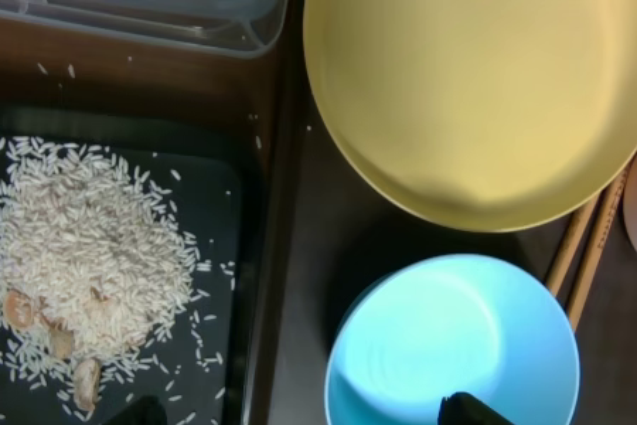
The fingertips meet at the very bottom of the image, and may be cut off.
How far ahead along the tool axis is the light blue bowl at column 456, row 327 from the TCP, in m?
0.136m.
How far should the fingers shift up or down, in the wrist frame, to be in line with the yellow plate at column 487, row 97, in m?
0.041m up.
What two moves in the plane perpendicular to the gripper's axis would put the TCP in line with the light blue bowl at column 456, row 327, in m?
0.085m to the right / 0.072m down.
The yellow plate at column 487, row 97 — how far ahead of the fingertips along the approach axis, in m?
0.180m.
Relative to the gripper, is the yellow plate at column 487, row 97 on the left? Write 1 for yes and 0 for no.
0
